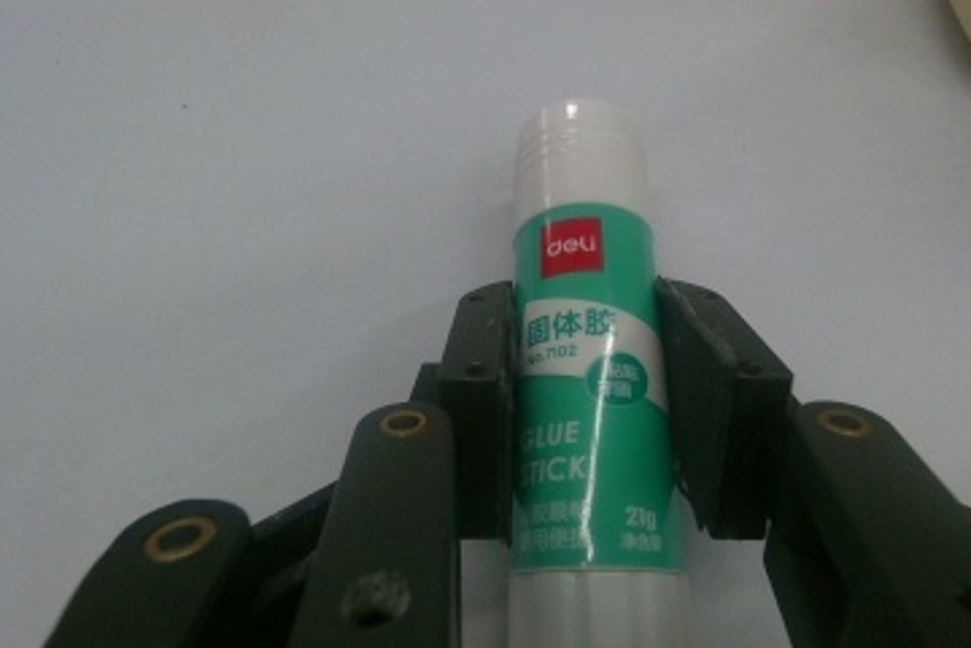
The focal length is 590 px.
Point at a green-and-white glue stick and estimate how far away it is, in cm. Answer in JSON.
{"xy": [600, 584], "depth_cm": 6.6}
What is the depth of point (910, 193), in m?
0.13
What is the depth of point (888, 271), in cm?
11.8
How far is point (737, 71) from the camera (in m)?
0.15
